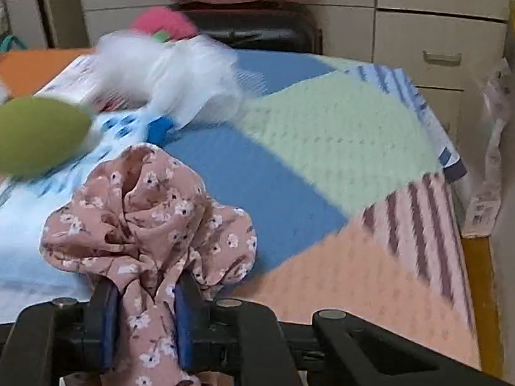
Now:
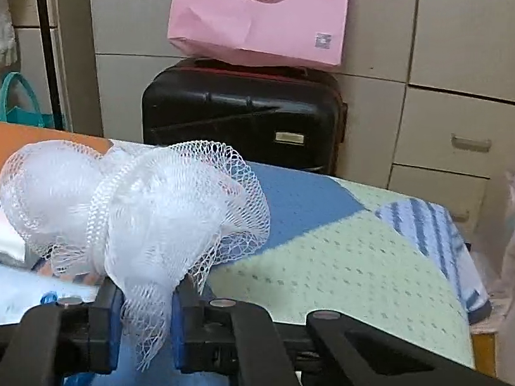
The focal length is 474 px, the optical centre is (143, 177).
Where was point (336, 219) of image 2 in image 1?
[314, 76]
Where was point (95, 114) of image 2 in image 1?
hidden
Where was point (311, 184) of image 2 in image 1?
[292, 58]
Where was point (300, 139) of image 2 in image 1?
hidden
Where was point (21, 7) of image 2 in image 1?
out of view
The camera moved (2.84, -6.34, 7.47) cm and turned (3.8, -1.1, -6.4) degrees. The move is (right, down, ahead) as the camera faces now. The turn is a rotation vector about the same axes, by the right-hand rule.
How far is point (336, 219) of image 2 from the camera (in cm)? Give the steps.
Match in image 1: (314, 76)
Lens distortion: too large to triangulate
Depth by eye ~ 26.1 cm
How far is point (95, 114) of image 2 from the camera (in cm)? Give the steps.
Match in image 1: hidden, so can't triangulate
Depth by eye ~ 133.7 cm
